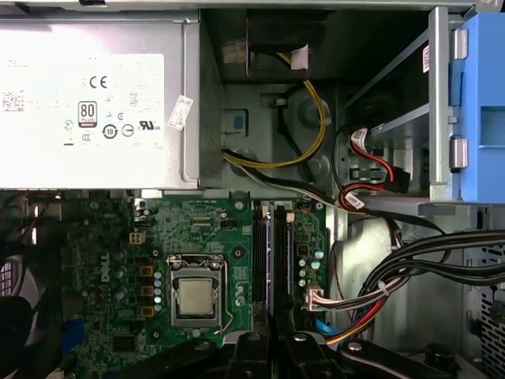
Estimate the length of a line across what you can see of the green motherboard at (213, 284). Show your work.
True span ≈ 22.7 cm
Opposite edges: (77, 289), (325, 281)
Span in pixels = √((325 − 77)² + (289 − 281)²) = 248 px
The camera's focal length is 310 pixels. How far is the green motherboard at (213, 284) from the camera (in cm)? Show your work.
Depth = focal length × true span / span in pixels = 310 × 22.7 / 248 = 28.4 cm
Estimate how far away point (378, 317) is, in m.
0.304
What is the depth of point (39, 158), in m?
0.143
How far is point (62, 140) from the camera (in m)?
0.143
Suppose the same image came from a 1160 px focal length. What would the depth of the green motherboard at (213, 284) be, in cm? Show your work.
Depth = focal length × true span / span in pixels = 1160 × 22.7 / 248 = 106.2 cm
